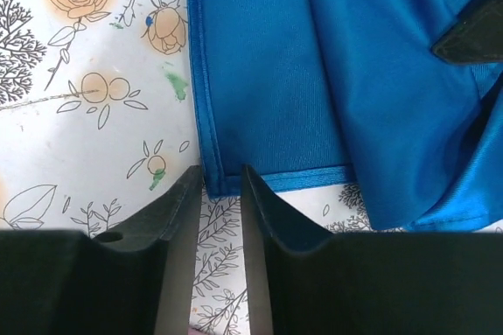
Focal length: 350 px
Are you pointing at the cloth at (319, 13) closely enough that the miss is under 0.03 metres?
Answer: No
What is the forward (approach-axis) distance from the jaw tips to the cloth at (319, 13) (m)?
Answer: 0.05 metres
